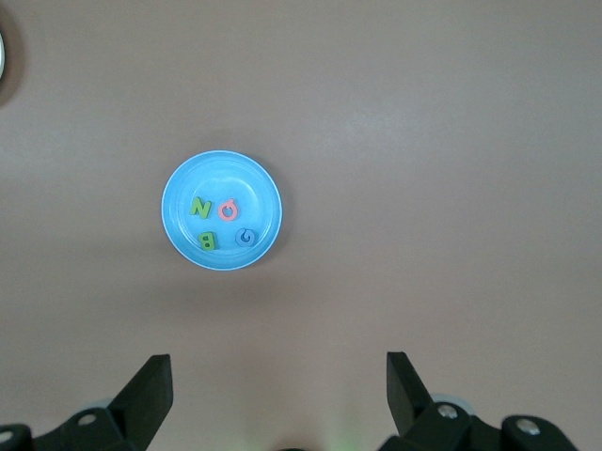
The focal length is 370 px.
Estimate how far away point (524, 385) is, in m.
0.661
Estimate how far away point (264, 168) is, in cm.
61.2
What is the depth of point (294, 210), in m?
0.621
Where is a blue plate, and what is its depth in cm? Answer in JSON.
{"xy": [222, 204], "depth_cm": 61.4}
